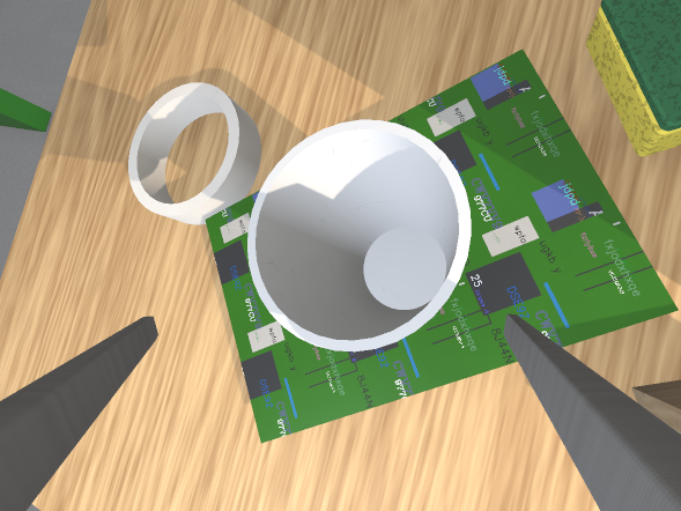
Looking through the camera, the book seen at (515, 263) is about 163mm away.
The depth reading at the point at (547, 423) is 162mm.
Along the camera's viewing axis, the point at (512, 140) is 172mm out.
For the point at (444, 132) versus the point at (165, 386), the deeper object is the point at (165, 386).
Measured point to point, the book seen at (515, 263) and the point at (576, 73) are 106mm apart.
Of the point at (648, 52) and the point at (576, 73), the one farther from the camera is the point at (576, 73).
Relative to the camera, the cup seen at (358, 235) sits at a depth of 171mm.
